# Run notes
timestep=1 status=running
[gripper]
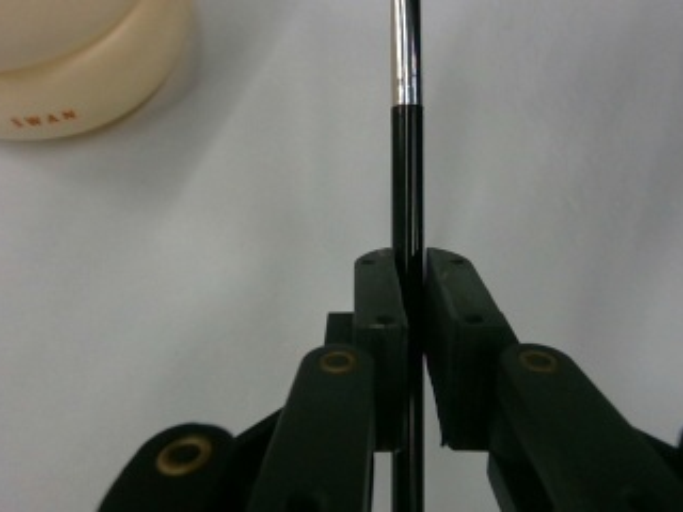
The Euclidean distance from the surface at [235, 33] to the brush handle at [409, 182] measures 13.3 cm.
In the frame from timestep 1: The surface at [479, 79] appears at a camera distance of 18.5 cm.
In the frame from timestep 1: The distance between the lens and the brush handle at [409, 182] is 9.1 cm.
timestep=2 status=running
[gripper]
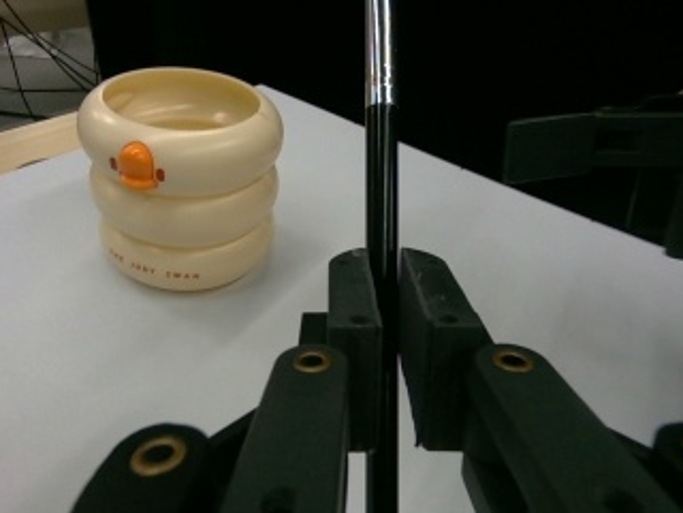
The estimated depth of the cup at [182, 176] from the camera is 21.5 cm.
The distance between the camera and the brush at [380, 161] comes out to 9.2 cm.
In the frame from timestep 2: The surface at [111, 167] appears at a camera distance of 21.4 cm.
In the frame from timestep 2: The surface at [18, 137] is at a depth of 40.8 cm.
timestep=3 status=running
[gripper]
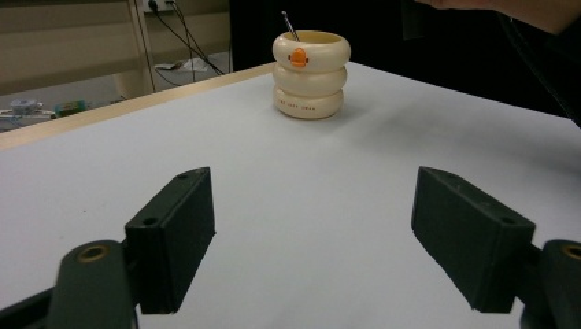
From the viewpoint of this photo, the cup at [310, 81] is 37.4 cm away.
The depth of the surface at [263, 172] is 31.1 cm.
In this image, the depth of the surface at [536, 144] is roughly 38.9 cm.
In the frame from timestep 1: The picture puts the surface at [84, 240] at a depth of 16.1 cm.
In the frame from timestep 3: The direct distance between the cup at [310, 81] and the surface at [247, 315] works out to 27.8 cm.
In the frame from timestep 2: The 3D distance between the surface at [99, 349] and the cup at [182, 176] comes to 9.9 cm.
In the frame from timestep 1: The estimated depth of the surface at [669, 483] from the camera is 4.5 cm.
